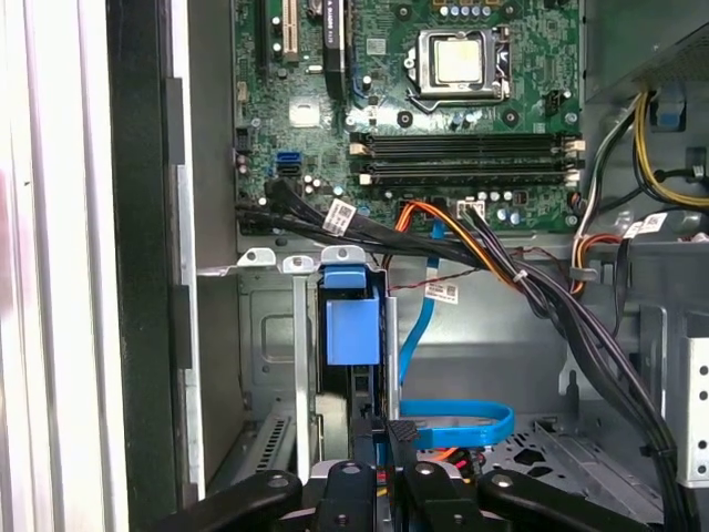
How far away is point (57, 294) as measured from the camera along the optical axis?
335 mm

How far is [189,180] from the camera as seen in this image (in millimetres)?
164

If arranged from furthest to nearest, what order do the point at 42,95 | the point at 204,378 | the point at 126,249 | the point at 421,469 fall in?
the point at 42,95
the point at 204,378
the point at 126,249
the point at 421,469

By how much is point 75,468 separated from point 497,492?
35.9 centimetres

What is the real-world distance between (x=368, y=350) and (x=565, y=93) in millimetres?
246

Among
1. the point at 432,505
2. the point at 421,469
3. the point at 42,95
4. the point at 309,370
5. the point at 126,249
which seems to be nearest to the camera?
the point at 432,505

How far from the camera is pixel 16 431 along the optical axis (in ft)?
1.114

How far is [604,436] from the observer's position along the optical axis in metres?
0.296

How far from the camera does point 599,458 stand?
0.285m

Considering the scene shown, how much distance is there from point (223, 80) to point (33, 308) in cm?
22.8

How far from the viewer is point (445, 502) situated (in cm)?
10.0

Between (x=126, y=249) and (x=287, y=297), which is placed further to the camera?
(x=287, y=297)

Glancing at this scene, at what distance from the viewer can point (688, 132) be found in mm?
322

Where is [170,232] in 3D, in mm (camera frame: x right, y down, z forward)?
(-67, -15, 161)

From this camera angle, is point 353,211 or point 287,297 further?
point 287,297

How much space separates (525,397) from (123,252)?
11.87 inches

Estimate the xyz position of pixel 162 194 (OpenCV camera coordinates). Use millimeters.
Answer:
(-68, -28, 157)

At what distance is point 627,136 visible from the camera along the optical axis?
1.041 ft

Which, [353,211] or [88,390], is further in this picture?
[88,390]

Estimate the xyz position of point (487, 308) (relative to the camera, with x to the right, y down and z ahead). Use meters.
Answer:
(0.104, 0.028, 0.337)

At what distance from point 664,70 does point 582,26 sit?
0.077 m

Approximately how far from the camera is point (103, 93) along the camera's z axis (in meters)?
0.327

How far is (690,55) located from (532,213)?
4.83 inches
